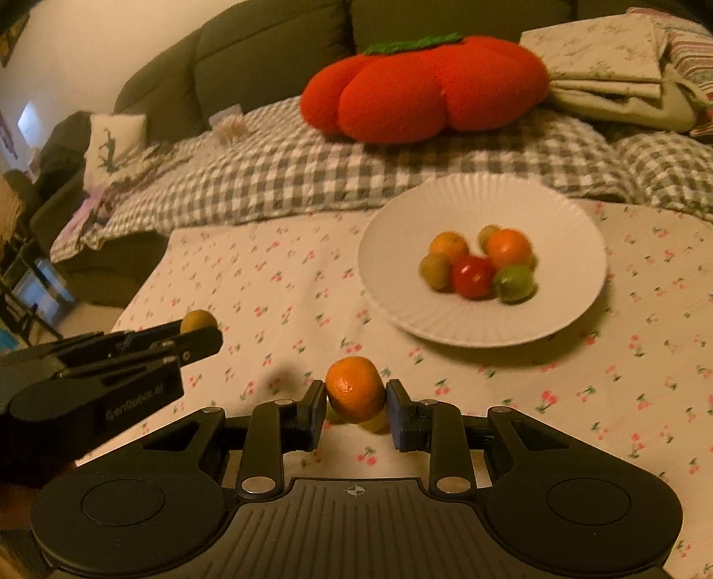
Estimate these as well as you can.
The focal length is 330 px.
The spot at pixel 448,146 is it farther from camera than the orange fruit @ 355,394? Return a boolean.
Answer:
True
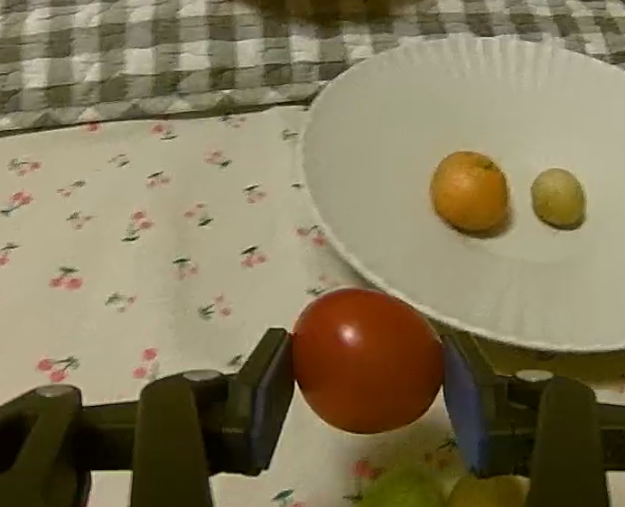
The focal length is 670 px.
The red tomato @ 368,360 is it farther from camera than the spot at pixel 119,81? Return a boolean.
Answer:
False
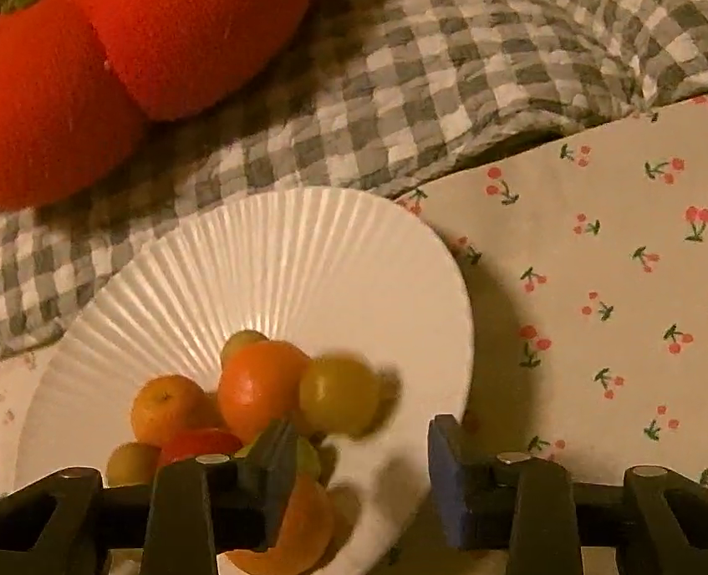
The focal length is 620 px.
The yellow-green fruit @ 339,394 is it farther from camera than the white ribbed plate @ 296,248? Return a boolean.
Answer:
False
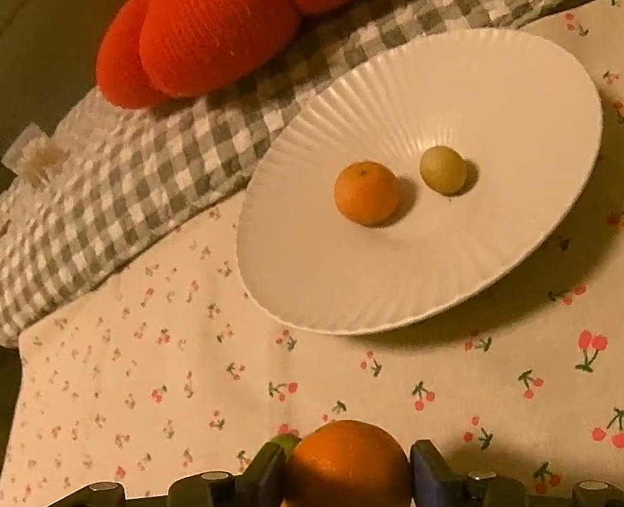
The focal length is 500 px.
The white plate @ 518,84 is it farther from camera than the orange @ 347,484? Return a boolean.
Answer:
True
